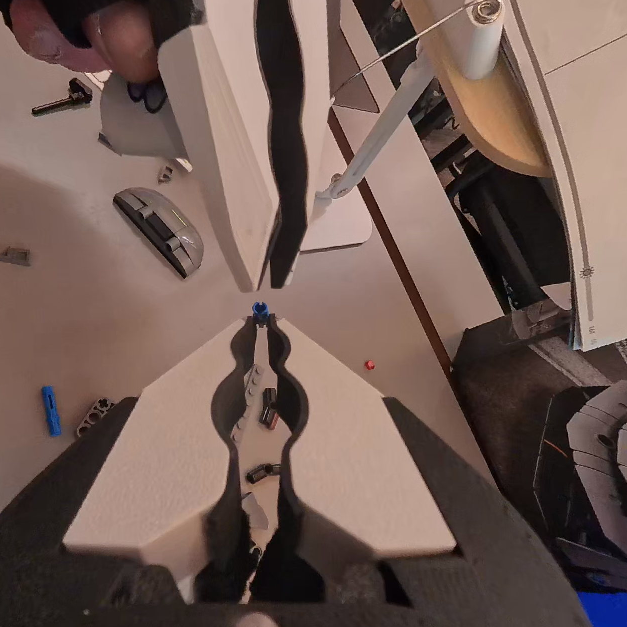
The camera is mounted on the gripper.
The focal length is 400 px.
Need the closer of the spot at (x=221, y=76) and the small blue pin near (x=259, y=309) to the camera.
Comparing how far the spot at (x=221, y=76) and the small blue pin near (x=259, y=309) are from the camera, the nearer is the spot at (x=221, y=76).

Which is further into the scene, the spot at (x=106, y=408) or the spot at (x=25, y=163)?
Depth comparison of the spot at (x=106, y=408) and the spot at (x=25, y=163): the farther is the spot at (x=25, y=163).

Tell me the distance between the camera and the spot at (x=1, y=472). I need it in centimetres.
Looking through the camera, the spot at (x=1, y=472) is about 15.5 centimetres away.

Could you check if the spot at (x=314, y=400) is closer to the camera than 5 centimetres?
no

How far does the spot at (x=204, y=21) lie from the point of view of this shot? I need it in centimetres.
The distance from the camera to the spot at (x=204, y=21) is 9.6 centimetres.

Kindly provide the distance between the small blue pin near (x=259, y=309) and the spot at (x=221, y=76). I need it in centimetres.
Measured in 3D, the distance from the small blue pin near (x=259, y=309) to the spot at (x=221, y=76) is 7.0 centimetres.

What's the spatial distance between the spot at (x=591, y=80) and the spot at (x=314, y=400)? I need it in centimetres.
From the spot at (x=591, y=80) to the spot at (x=314, y=400) it is 20.0 centimetres.

